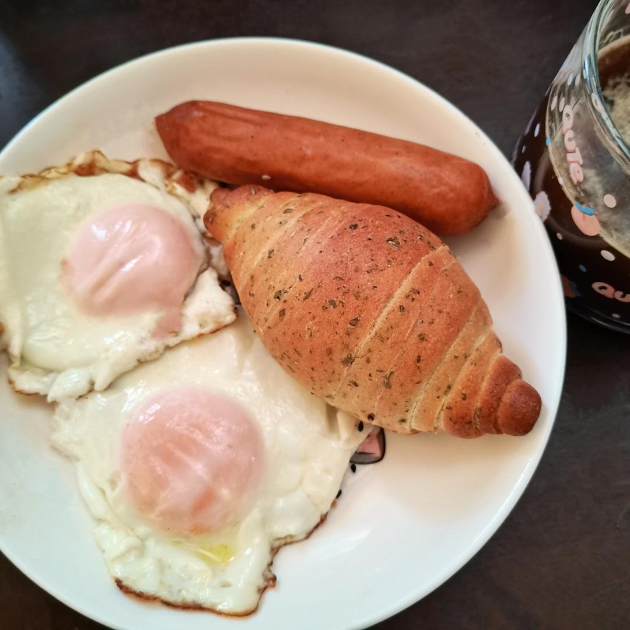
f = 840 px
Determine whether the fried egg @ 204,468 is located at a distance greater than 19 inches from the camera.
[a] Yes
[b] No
b
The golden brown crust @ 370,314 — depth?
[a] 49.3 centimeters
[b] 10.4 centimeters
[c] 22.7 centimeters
c
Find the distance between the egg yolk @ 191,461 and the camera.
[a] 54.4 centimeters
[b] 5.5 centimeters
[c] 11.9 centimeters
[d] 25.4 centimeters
d
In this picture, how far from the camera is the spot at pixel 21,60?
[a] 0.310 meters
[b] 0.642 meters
a
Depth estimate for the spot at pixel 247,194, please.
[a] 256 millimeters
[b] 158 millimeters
a
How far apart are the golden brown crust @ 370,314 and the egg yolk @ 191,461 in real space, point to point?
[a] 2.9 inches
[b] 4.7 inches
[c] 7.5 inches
a
